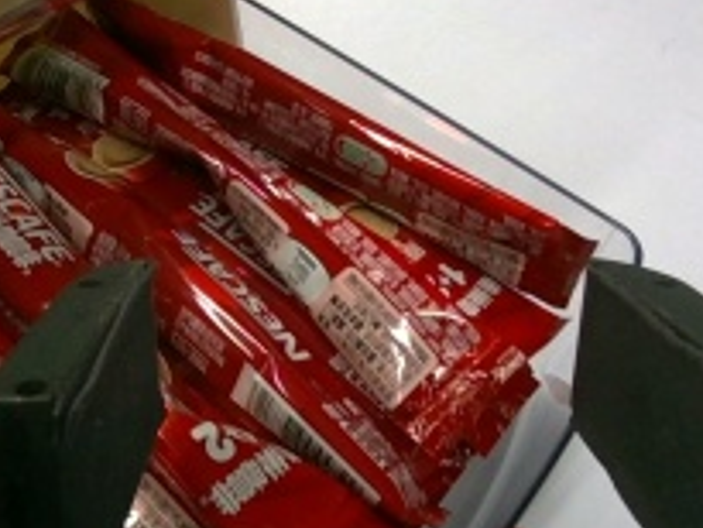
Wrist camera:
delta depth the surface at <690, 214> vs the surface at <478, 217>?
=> The surface at <690, 214> sits 3.3 in further back.
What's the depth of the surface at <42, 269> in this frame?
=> Roughly 5.1 in.
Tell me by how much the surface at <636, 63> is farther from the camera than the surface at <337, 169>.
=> By about 5.0 in.
